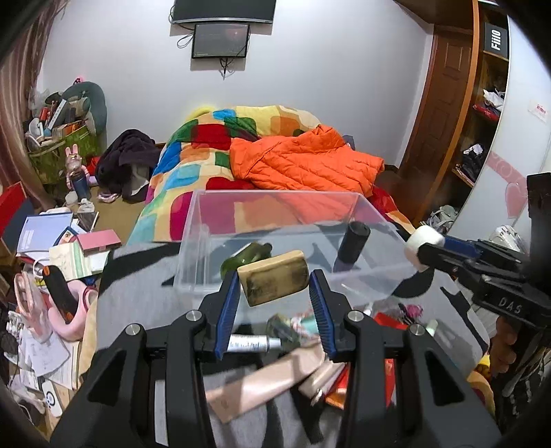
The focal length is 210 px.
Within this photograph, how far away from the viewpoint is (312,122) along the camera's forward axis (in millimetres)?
921

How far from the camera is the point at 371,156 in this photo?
0.61 m

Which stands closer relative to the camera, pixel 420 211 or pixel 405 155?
pixel 420 211

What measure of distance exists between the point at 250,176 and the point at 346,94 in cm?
162.1

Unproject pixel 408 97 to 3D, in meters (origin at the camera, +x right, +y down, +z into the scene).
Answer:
(1.458, -1.377, 1.681)

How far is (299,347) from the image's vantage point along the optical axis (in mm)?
180

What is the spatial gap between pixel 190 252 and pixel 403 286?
0.29 metres

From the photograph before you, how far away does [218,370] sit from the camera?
0.512 ft

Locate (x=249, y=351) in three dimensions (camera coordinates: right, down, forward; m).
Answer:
(-0.025, 0.122, 0.172)

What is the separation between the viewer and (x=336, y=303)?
86 mm

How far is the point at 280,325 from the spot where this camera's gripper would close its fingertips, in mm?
83

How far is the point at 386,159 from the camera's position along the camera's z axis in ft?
7.23

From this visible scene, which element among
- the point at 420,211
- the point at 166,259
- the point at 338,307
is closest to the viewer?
the point at 338,307

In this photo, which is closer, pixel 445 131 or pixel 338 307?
pixel 338 307

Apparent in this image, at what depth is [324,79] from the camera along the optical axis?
4.833ft

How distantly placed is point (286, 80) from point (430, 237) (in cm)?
172.7

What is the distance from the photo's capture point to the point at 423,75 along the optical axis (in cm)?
145.0

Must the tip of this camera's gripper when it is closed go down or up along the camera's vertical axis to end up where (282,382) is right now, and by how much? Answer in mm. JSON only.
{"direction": "down", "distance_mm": 106}

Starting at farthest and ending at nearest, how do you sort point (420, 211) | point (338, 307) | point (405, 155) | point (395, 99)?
point (405, 155), point (395, 99), point (420, 211), point (338, 307)

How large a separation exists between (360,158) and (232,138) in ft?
1.57

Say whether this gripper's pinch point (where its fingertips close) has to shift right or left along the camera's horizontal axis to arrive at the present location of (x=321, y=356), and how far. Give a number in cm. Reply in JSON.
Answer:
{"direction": "right", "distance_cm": 4.3}

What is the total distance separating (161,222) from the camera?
1.390 feet

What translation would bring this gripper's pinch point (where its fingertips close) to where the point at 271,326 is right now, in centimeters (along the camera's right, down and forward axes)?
(-0.4, 6.5, 5.6)

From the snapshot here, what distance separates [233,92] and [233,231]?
1521mm

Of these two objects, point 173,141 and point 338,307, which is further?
point 173,141

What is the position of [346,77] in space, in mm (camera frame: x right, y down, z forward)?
(628, -1283, 1482)

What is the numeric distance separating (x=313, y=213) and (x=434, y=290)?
24.4cm
